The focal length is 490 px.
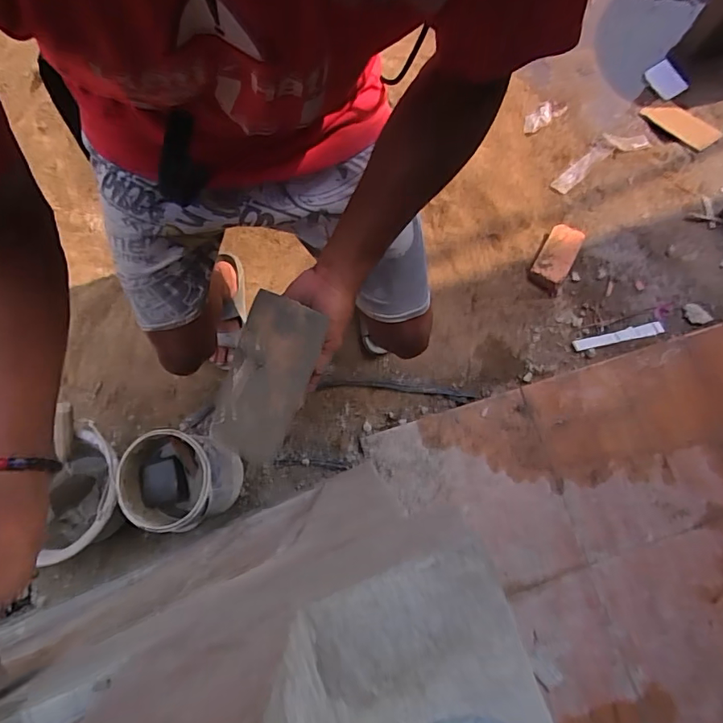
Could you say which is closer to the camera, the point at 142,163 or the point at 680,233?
the point at 142,163

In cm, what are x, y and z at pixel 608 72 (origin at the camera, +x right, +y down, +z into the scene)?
(68.0, -79.8, 135.1)

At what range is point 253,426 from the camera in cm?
48.3

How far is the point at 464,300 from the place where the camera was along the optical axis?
1138 mm

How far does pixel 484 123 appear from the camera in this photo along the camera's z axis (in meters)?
0.435

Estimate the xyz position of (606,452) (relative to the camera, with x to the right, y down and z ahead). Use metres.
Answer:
(0.509, 0.188, 1.018)

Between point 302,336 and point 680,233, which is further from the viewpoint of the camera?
point 680,233

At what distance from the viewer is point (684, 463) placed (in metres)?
1.009

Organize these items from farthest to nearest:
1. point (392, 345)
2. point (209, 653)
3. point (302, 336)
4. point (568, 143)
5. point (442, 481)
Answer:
1. point (568, 143)
2. point (442, 481)
3. point (392, 345)
4. point (302, 336)
5. point (209, 653)

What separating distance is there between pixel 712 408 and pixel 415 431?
1.993ft

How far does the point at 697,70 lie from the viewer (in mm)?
1283

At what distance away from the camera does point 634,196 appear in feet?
3.955

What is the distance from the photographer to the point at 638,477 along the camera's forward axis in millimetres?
1017

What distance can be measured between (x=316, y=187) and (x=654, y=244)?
965 mm

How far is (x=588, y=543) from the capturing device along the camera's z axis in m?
0.999

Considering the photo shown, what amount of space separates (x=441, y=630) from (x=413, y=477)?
2.632 feet

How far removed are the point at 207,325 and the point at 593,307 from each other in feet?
2.845

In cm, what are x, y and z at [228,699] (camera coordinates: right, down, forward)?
(-4.2, 10.7, 15.5)

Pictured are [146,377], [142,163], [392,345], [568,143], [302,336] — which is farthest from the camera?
[568,143]

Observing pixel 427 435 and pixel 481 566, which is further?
pixel 427 435

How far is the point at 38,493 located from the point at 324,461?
71.5 cm

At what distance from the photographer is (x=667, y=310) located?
110.7cm

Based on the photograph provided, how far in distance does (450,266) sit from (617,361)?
1.364 feet
